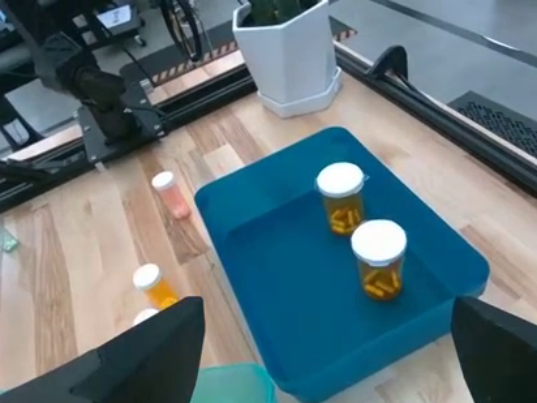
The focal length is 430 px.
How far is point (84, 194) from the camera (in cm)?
65.5
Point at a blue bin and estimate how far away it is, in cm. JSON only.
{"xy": [333, 334], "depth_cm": 38.9}
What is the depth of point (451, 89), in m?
2.376
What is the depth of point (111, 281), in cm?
51.4
